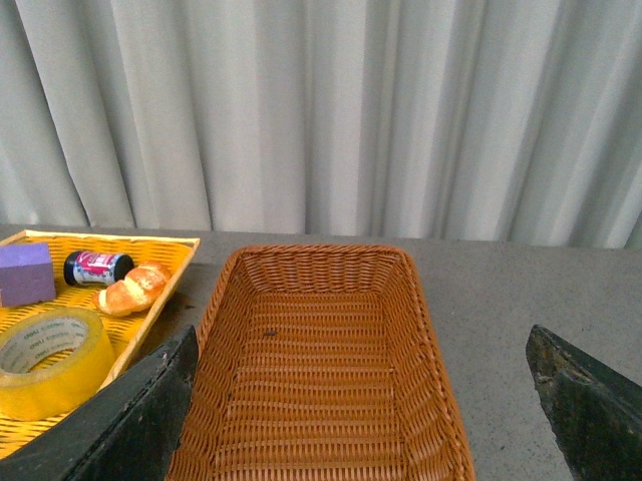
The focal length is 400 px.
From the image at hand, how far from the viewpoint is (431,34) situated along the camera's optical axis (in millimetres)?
563

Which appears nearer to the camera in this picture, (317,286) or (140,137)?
(317,286)

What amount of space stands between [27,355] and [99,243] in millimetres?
207

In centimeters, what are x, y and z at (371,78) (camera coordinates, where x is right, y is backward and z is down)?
(7.6, -60.0, -25.2)

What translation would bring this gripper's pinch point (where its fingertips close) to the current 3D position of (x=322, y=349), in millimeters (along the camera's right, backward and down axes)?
(-7, -359, 97)

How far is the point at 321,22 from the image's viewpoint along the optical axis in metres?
0.572

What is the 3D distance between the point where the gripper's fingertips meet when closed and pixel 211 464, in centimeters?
30.9

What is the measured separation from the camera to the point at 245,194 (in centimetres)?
69.7

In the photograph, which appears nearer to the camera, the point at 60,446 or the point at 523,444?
the point at 60,446

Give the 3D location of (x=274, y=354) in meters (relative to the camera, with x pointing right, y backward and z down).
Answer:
(-0.053, -0.451, 0.123)

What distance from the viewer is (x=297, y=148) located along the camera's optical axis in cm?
65.7

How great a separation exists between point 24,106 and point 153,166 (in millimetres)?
209

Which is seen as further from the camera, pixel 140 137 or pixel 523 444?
pixel 140 137

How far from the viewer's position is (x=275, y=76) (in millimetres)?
590

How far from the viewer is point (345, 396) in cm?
40.3

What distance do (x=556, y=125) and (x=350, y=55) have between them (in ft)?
1.154

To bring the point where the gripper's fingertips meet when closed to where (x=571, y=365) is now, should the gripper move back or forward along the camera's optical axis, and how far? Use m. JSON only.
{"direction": "back", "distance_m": 0.017}

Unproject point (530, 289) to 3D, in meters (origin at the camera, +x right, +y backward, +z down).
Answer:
(0.308, -0.587, 0.064)

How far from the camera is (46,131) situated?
64.3cm

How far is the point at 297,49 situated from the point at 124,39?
24.0 cm

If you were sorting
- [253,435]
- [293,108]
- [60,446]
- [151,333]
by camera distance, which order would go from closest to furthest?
[60,446], [253,435], [151,333], [293,108]

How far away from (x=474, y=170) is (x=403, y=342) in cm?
37.6

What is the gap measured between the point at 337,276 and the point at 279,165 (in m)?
0.226

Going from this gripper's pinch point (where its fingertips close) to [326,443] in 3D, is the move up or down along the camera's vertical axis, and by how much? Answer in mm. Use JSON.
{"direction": "down", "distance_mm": 156}

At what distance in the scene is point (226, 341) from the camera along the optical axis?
0.430 meters

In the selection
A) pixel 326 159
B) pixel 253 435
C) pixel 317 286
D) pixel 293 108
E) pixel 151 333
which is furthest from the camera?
pixel 326 159

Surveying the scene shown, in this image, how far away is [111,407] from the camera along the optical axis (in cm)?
7.2
